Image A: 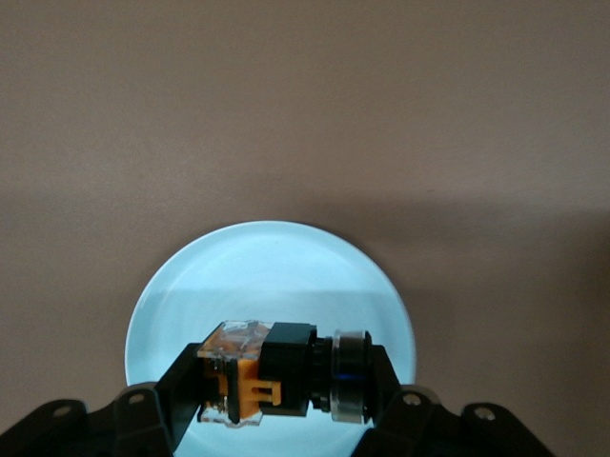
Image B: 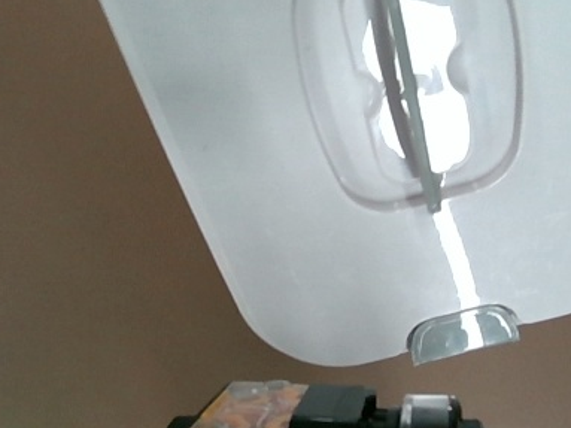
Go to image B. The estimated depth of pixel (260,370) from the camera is 54.4 centimetres.
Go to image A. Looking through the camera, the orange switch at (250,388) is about 13.1 centimetres away.
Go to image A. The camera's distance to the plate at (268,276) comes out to 23.9 centimetres.
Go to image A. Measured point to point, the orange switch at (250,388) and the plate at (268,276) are 11.2 centimetres apart.
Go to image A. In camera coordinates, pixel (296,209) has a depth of 24.5 centimetres.
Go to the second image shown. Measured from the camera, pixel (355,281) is 30.7 centimetres away.
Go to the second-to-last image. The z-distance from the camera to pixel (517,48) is 24.0 centimetres.
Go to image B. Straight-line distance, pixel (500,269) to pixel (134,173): 27.8 centimetres.
